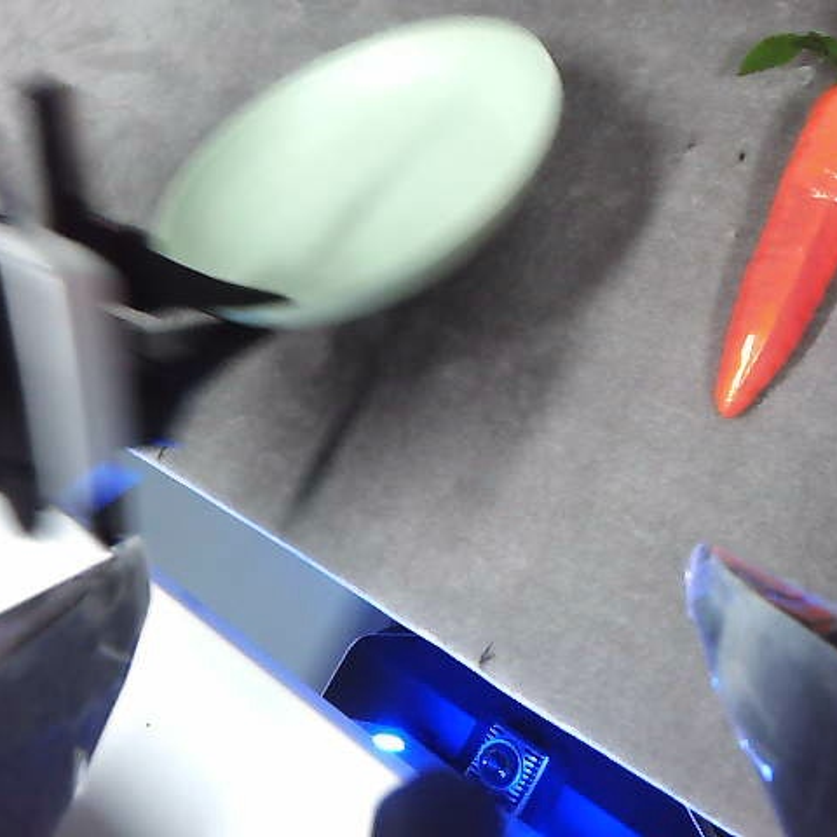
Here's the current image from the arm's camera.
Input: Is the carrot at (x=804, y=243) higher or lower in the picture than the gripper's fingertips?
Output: Higher
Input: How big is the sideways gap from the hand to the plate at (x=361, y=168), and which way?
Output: Left: 3.2 centimeters
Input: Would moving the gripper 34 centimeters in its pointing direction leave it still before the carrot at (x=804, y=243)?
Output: No
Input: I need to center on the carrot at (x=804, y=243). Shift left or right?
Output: Right
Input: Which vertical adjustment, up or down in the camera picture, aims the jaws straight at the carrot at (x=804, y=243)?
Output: Up
